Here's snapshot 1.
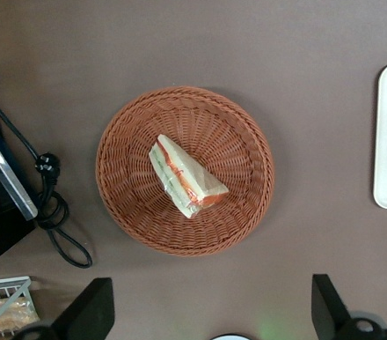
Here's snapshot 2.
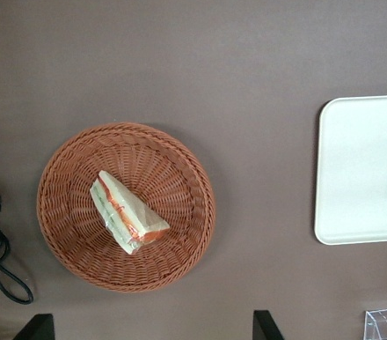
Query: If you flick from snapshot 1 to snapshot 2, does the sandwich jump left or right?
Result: Left
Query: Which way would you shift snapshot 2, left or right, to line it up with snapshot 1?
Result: Right
